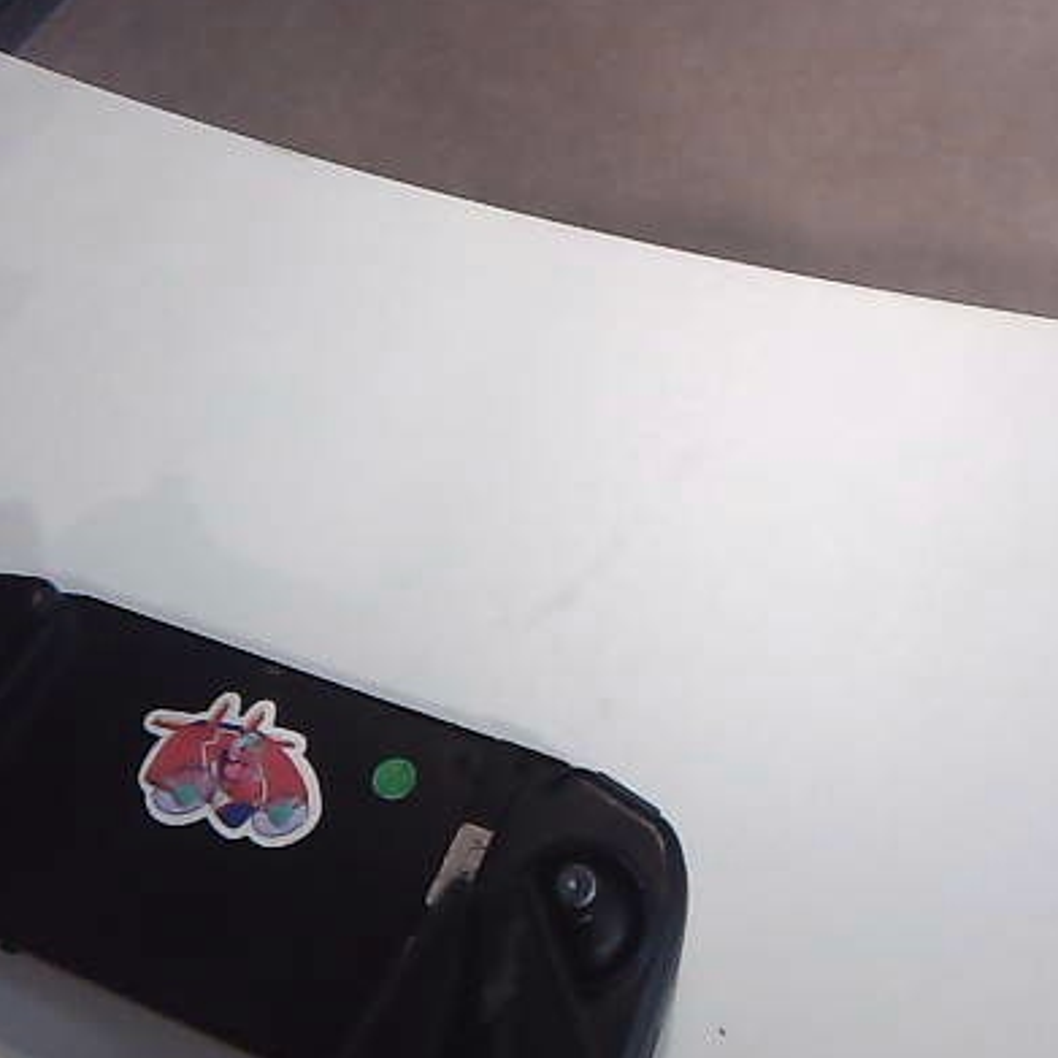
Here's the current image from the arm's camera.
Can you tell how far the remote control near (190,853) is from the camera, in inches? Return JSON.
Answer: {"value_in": 10.5}
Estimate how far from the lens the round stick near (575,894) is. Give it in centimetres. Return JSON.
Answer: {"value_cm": 24.3}
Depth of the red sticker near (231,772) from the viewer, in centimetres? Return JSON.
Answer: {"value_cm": 27.8}
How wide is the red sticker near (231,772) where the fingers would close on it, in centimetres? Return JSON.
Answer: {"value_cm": 4.0}
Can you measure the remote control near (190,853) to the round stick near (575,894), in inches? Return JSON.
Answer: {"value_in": 3.4}
